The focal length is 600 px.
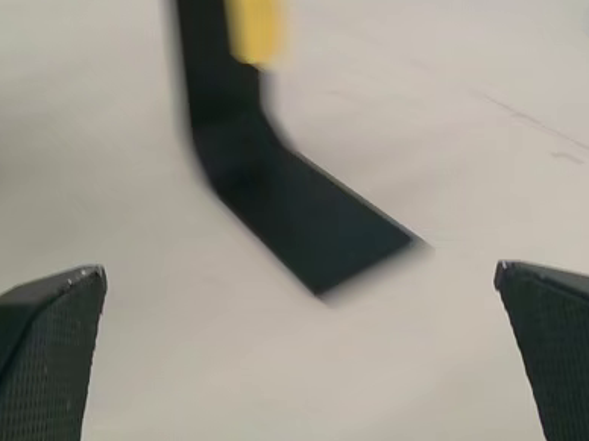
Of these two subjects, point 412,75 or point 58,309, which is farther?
point 412,75

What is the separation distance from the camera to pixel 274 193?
277 mm

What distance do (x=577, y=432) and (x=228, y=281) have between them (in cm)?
16.6

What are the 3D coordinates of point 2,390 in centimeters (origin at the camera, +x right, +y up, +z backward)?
(-3.1, -1.8, -6.0)

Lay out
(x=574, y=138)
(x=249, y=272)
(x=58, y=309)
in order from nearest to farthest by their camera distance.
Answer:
(x=58, y=309)
(x=249, y=272)
(x=574, y=138)

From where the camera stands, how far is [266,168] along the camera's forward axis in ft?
0.96

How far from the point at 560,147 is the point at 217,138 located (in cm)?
17.3

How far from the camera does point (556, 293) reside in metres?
0.09

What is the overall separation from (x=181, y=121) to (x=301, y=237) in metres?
0.12

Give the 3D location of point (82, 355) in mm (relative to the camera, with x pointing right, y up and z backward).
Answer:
(-32, -21, -88)

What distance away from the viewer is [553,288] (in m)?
0.09

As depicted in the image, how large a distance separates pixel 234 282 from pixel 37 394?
6.54 inches

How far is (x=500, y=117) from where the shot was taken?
0.34 metres

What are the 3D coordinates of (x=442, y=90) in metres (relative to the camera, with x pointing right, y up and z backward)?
(0.087, 0.077, -0.361)

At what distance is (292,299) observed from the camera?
22.8 cm

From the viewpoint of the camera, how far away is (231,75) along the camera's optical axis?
0.29 m

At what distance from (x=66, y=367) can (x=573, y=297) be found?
0.07 meters

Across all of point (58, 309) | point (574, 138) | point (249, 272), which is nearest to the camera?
point (58, 309)

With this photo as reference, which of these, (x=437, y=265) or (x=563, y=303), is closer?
(x=563, y=303)

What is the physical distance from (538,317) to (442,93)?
284mm

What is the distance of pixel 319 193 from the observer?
0.28m

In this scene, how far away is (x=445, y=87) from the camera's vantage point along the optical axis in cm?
36.3

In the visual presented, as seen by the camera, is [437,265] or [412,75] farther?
[412,75]
